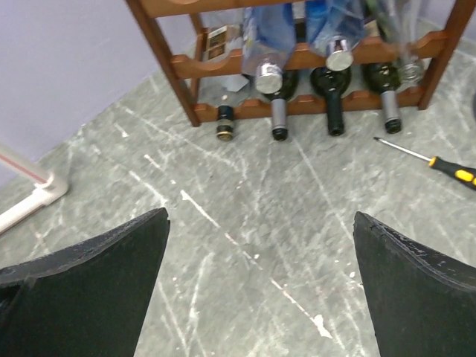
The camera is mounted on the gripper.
Q: If the silver cap at (338, 50) were pushed a little toward the left edge of the frame, would it get farther from the centre?
(1) yes (2) no
A: 2
Q: In standard image coordinates, is the x value of the blue bottle at (334, 16) greater than half the image width?
(1) no (2) yes
A: 2
